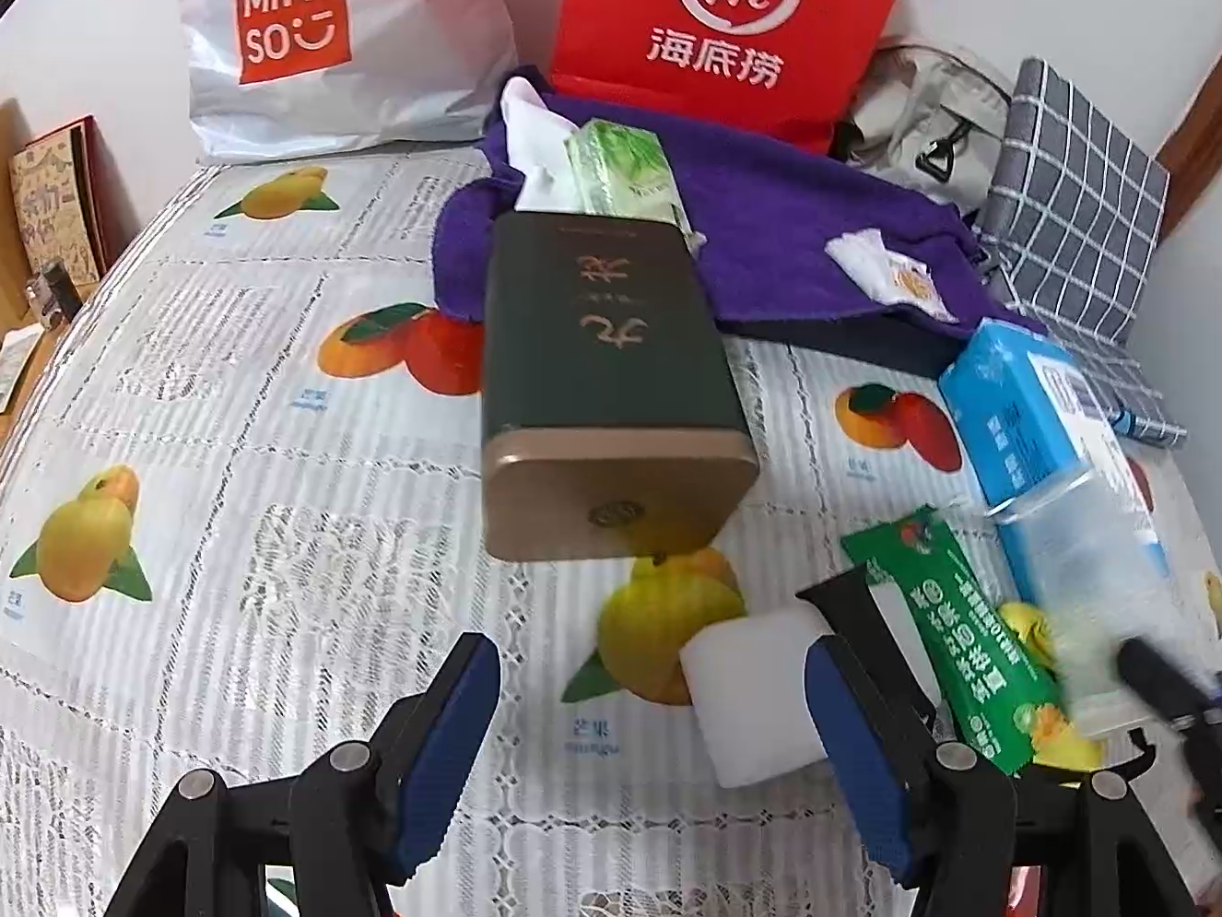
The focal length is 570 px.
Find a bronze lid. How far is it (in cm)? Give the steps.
Position in the image: (616, 496)
Opposite edges: (483, 495), (746, 492)
Apparent span = sqrt((746 - 483)**2 + (495 - 492)**2) = 263 px
Actual span ~ 7.9 cm
Distance = focal length * actual span / apparent span = 570 * 7.9 / 263 = 17.1 cm
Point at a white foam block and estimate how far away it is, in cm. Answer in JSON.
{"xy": [754, 705], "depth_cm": 15.4}
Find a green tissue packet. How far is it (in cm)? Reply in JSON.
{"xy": [624, 166], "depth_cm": 24.5}
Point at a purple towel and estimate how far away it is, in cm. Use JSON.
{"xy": [781, 226], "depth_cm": 34.6}
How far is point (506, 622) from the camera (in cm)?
17.9
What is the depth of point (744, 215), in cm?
34.3
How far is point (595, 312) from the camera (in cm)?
17.3
